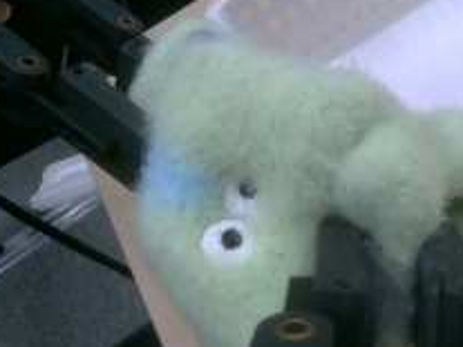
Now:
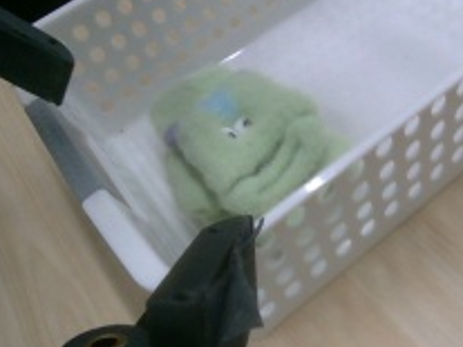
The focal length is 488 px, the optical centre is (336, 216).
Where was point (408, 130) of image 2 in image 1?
out of view
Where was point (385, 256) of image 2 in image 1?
out of view
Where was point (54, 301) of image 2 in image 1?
hidden
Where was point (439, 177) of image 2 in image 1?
out of view
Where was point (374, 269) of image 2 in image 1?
out of view
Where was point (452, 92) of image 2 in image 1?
out of view
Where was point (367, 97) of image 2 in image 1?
out of view
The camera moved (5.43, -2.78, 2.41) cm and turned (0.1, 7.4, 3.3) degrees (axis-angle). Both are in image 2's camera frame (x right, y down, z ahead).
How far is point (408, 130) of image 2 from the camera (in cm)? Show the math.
Match in image 1: out of view, so can't triangulate
Depth by eye ≈ 19.4 cm
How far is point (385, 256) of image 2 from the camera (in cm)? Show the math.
Match in image 1: out of view, so can't triangulate
Depth by eye ≈ 24.3 cm
